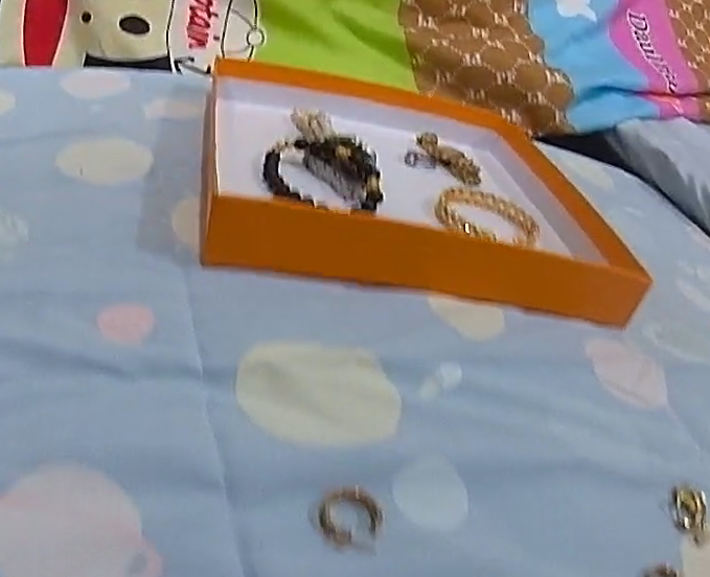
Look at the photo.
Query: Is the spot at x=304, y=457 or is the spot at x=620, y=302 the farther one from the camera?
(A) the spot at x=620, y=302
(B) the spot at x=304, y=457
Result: (A)
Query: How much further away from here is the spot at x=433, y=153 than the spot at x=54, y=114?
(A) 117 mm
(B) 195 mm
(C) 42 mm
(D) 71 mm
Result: (D)
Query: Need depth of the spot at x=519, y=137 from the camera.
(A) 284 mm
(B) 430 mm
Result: (B)
